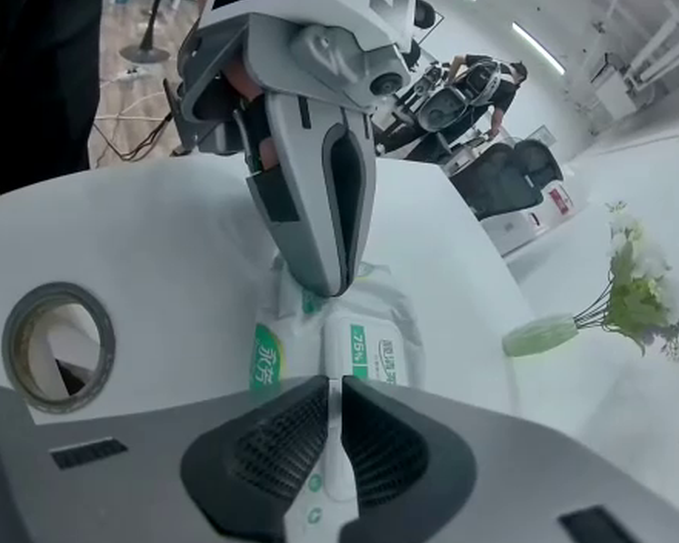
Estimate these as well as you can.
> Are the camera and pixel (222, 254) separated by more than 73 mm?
Yep
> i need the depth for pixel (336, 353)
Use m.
0.115
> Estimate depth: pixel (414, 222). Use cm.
36.3
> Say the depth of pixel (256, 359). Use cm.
10.1
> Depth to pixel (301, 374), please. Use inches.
4.0
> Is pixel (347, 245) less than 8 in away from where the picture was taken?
Yep
